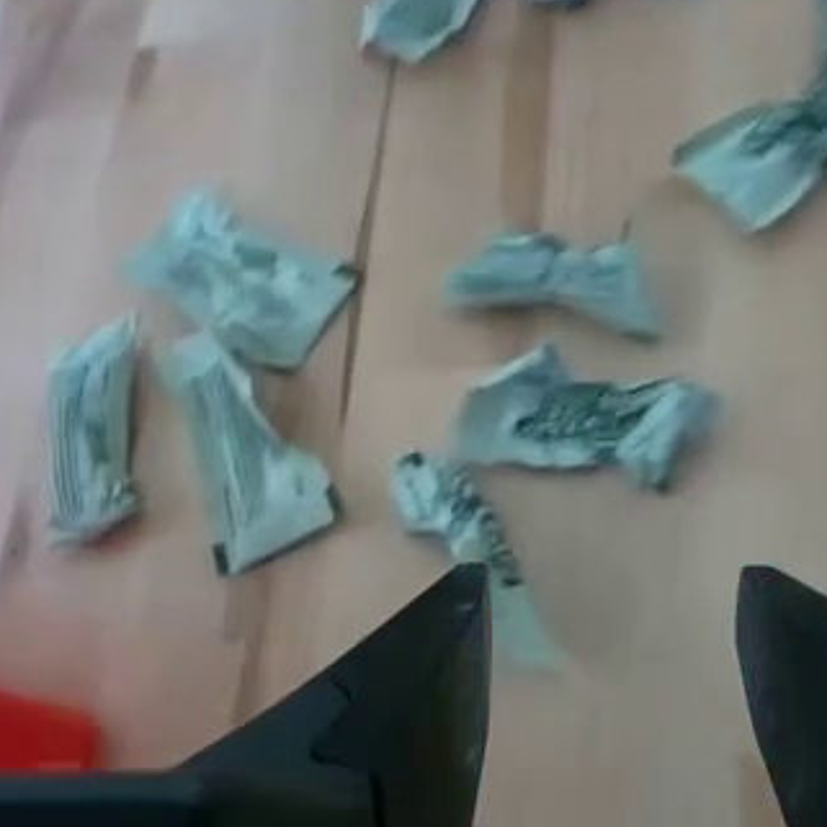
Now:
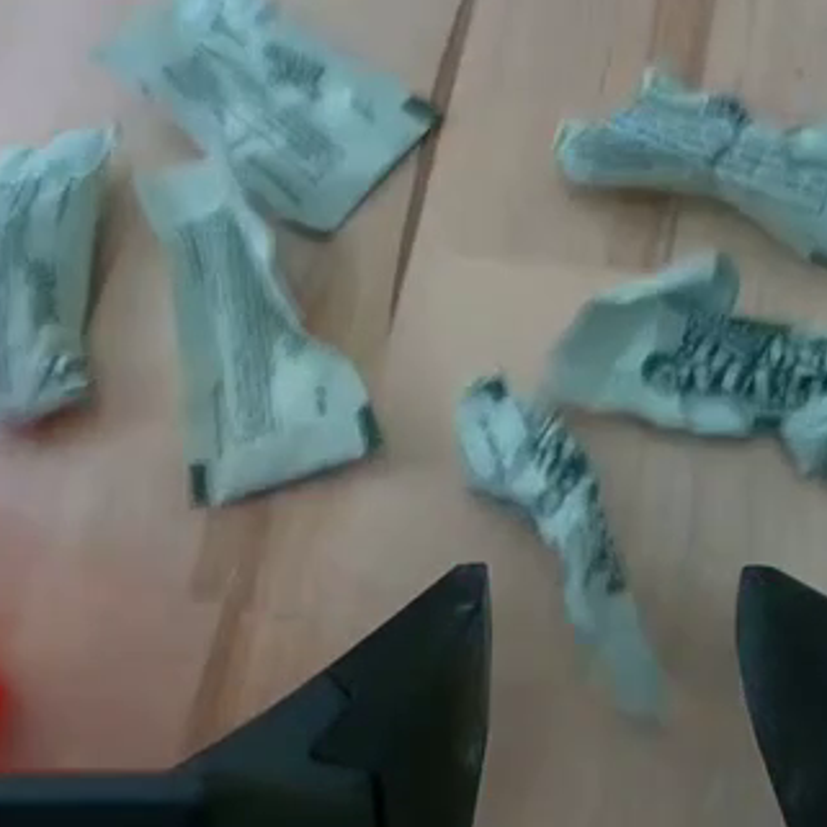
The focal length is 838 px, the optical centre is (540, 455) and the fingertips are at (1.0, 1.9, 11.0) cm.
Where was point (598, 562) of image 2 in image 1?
[492, 565]
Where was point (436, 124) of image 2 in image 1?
[360, 281]
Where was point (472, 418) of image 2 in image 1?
[402, 482]
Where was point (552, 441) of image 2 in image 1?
[456, 488]
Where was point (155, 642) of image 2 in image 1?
[201, 677]
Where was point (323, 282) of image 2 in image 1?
[292, 404]
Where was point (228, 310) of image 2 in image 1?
[227, 434]
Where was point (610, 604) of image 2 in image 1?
[508, 593]
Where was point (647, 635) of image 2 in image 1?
[539, 612]
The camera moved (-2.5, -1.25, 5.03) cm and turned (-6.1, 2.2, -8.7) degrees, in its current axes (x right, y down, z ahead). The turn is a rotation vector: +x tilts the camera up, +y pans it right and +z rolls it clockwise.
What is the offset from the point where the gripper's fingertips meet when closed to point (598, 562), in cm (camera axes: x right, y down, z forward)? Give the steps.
Match in image 1: (492, 565)
Lens distortion: small
With the camera's turn undone = (492, 565) rotated by (6.1, -2.2, 8.7) degrees = (451, 465)
Parallax in x = 451 − 598 = -147 px
Pixels from centre = 451 − 540 = -89 px
Depth = (focal length × move right − pixels from centre × move ahead) / parallax = (838 × (-2.5) − (-89) × 5.03) / (-147) = (-2095 − (-447.67)) / (-147) = -1647.33 / (-147) = 11.2 cm
Right of the camera = (x − centre x) × depth / focal length = (598 − 540) × 11.2 / 838 = 0.8 cm
Down from the camera = (y − centre y) × depth / focal length = (562 − 455) × 11.2 / 838 = 1.4 cm
From the fingertips = (right, down, depth) − fingertips = (0.8, 1.4, 11.2) − (1.0, 1.9, 11.0) = (-0.2, -0.5, 0.2) cm
Between the fingers? yes
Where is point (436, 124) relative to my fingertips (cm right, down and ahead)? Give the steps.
Match in image 1: (360, 281)
Lens distortion: small
With the camera's turn undone = (360, 281) rotated by (6.1, -2.2, 8.7) degrees = (357, 155)
Parallax in x = 357 − 436 = -79 px
Pixels from centre = 357 − 540 = -183 px
Depth = (focal length × move right − pixels from centre × move ahead) / parallax = (838 × (-2.5) − (-183) × 5.03) / (-79) = (-2095 − (-920.49)) / (-79) = -1174.51 / (-79) = 14.9 cm
Right of the camera = (x − centre x) × depth / focal length = (436 − 540) × 14.9 / 838 = -1.8 cm
Down from the camera = (y − centre y) × depth / focal length = (124 − 455) × 14.9 / 838 = -5.9 cm
From the fingertips = (right, down, depth) − fingertips = (-1.8, -5.9, 14.9) − (1.0, 1.9, 11.0) = (-2.8, -7.8, 3.9) cm
Between the fingers? no
